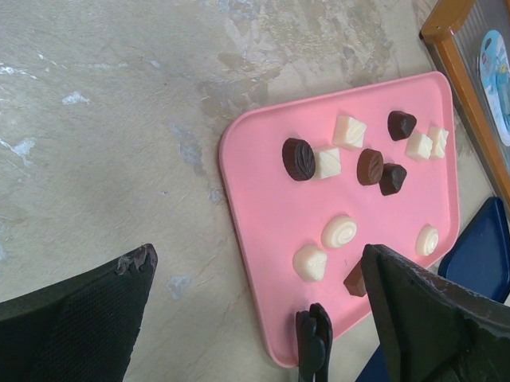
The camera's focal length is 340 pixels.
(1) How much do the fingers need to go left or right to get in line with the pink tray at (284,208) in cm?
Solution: 0.8 cm right
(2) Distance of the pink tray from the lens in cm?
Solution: About 28.3 cm
